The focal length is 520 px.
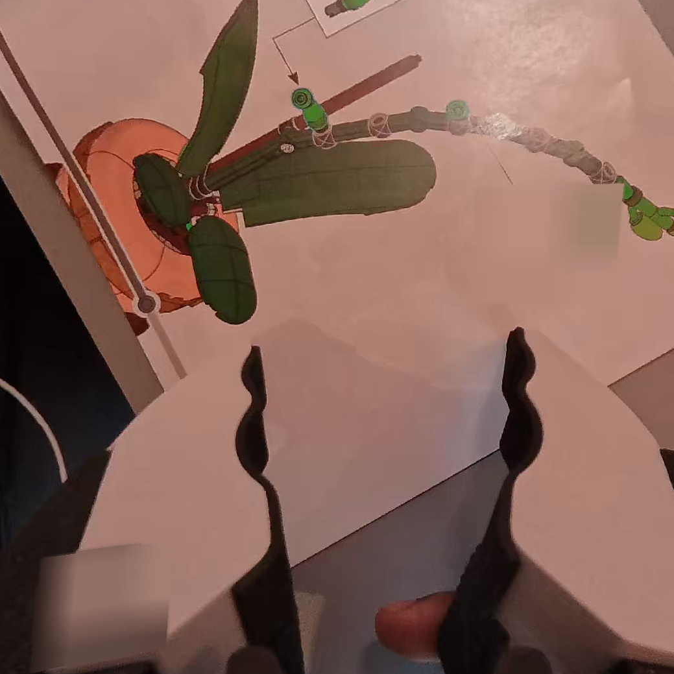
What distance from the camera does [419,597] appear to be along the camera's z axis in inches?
5.08

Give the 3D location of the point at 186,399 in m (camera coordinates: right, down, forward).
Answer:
(-0.028, 0.013, 0.104)

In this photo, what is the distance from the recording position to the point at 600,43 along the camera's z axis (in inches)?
6.15

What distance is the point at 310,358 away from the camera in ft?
0.48

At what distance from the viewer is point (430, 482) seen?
13.5 cm

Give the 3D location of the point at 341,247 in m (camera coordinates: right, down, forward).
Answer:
(0.003, -0.024, 0.153)

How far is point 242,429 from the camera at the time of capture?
95 millimetres

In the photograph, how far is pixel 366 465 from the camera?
13.8cm

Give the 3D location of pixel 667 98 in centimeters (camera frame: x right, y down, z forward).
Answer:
(9.8, -6.9, 15.0)

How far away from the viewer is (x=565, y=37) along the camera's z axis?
15.8 centimetres

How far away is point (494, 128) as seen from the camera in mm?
155

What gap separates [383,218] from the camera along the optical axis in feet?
0.50
